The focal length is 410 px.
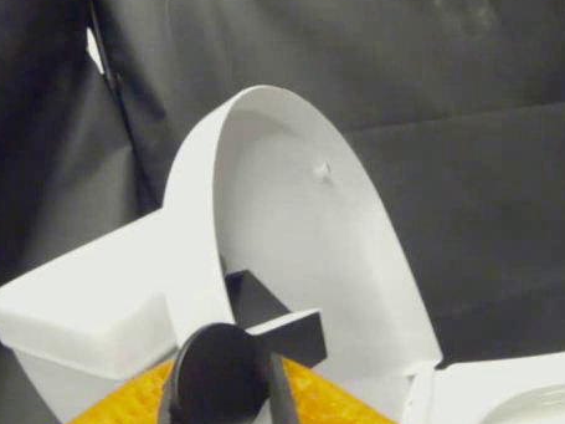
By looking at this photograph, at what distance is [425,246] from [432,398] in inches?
13.29

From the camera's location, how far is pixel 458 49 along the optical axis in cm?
56.5

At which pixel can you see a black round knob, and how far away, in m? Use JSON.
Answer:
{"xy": [221, 379], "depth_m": 0.118}

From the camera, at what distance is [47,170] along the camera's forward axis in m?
0.441

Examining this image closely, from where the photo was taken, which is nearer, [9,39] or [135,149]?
[9,39]

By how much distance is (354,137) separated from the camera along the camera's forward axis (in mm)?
626

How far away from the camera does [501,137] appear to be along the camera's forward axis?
0.597 meters

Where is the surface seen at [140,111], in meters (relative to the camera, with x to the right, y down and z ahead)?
(-0.221, -0.183, 0.597)

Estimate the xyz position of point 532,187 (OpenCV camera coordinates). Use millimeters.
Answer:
(436, -47, 611)

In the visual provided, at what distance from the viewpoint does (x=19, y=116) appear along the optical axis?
1.274 ft

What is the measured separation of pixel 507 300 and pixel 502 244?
12.9 centimetres

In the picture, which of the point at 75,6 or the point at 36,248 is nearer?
the point at 36,248

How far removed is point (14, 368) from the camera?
0.317 metres

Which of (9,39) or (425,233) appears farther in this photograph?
(425,233)

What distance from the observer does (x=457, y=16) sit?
547 mm

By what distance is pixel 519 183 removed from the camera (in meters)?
0.612

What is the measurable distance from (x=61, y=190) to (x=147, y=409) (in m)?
0.442

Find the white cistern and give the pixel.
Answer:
(80, 316)

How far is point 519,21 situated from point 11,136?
780 mm
